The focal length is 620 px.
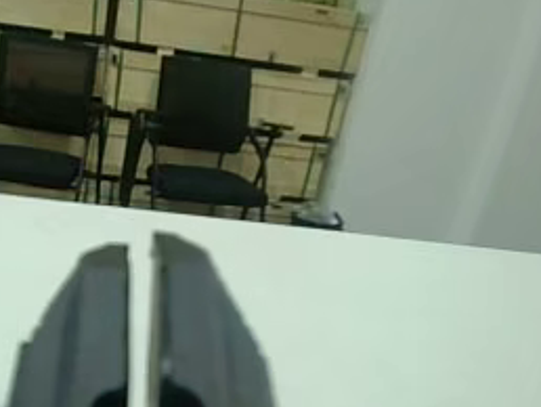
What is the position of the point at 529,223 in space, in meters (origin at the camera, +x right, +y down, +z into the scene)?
(1.046, 0.103, 2.881)

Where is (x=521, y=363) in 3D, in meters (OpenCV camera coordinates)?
(0.173, 0.115, 0.471)

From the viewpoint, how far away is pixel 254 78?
114.50 inches

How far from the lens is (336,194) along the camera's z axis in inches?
116.65

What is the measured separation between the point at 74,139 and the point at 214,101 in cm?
63.8

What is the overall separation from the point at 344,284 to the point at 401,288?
0.169 feet

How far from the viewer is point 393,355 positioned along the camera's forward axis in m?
0.44

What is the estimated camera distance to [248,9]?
2883mm

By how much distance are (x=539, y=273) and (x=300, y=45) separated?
7.646 feet

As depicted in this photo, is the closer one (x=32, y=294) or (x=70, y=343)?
(x=70, y=343)

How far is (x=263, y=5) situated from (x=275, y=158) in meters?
0.65

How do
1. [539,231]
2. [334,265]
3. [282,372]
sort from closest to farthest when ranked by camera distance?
[282,372] < [334,265] < [539,231]

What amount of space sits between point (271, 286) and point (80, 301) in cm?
44.4

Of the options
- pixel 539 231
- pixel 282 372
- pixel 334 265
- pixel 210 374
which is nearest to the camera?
pixel 210 374

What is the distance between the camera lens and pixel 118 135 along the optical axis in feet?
9.28

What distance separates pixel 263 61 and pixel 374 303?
8.150ft

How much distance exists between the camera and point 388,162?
290.1 cm

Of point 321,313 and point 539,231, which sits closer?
point 321,313

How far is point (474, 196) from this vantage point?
288.4cm

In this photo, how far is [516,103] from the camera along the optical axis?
2.83 metres

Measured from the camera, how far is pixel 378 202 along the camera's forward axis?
2.94 meters

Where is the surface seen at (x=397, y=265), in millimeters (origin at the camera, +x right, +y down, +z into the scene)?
(123, 63, 653)
